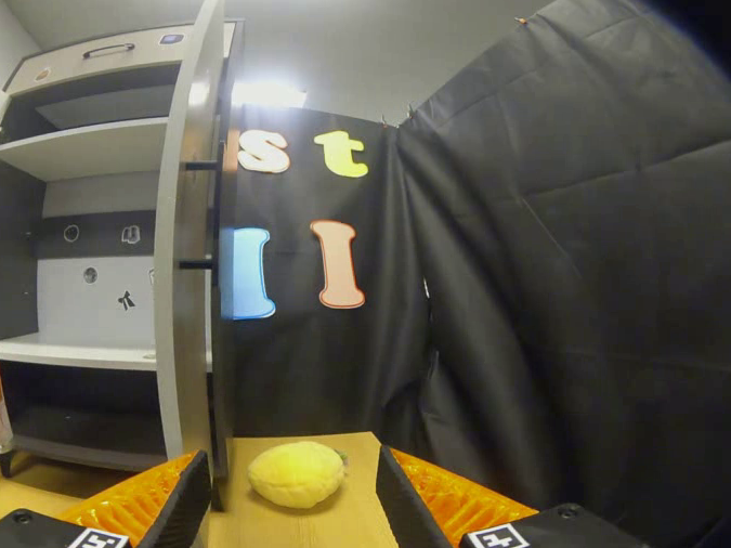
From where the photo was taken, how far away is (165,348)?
0.23 m

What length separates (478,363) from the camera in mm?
864

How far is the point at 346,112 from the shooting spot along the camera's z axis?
1393 mm

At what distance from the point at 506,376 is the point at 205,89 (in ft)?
2.91

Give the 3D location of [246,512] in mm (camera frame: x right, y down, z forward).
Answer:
(-199, 511, 476)

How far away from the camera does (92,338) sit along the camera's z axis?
0.62m

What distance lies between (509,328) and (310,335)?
0.54 metres

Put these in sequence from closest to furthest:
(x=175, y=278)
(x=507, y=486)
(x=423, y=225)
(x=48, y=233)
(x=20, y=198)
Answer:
(x=175, y=278) < (x=20, y=198) < (x=48, y=233) < (x=507, y=486) < (x=423, y=225)

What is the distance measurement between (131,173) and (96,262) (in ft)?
0.87

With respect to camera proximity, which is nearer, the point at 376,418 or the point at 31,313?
the point at 31,313

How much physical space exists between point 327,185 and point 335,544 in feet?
3.52

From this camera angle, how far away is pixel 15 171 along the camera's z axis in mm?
435

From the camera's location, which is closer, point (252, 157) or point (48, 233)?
point (48, 233)

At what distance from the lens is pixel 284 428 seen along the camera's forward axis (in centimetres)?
89.6

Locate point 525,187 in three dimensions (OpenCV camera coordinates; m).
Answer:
(0.388, -0.235, 0.740)

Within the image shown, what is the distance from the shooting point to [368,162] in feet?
3.96

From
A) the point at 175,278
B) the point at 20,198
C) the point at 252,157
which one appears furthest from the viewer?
the point at 252,157

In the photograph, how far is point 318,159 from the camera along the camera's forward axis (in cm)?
110.6

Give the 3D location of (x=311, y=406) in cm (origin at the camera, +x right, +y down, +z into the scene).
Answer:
(-14.8, 44.1, 93.5)

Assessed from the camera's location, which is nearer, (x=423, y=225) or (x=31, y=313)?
(x=31, y=313)

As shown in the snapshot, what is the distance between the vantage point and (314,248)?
0.99 meters

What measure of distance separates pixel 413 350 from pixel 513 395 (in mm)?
401

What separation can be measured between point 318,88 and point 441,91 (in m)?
0.65
